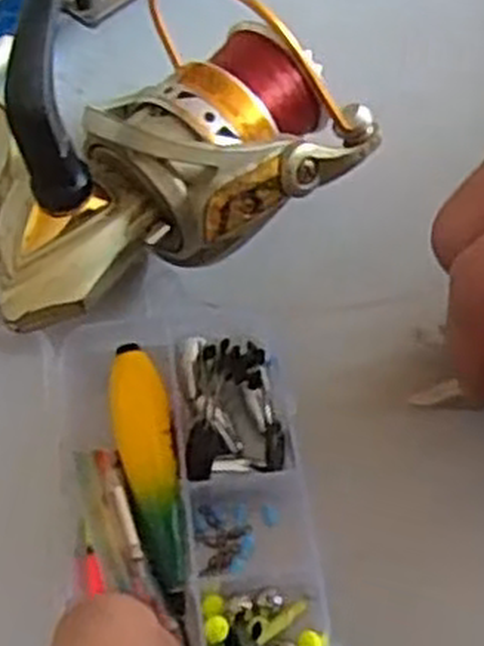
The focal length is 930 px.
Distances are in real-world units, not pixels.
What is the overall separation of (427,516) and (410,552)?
1.1cm

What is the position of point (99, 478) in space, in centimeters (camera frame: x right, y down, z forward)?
(-4.0, 4.2, 26.7)

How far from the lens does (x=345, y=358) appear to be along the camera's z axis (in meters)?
0.296

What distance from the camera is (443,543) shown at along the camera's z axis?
0.920ft

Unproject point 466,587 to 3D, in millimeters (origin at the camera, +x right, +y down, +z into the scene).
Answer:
(60, 70, 276)

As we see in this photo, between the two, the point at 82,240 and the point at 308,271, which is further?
the point at 308,271

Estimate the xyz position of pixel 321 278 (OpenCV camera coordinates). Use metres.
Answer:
(0.025, -0.015, 0.305)

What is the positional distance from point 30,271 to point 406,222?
0.130m

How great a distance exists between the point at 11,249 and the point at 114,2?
119 millimetres

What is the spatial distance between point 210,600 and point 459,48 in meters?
0.210

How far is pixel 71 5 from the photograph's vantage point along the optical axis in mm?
328

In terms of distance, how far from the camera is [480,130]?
33.0 cm

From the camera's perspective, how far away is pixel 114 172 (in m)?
0.274

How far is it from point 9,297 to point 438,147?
6.41 inches

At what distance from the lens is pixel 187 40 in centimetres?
35.3

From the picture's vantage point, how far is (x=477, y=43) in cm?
33.9

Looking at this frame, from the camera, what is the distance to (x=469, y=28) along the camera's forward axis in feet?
1.117

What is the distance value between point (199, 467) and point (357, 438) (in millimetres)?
48

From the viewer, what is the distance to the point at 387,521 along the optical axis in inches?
11.08
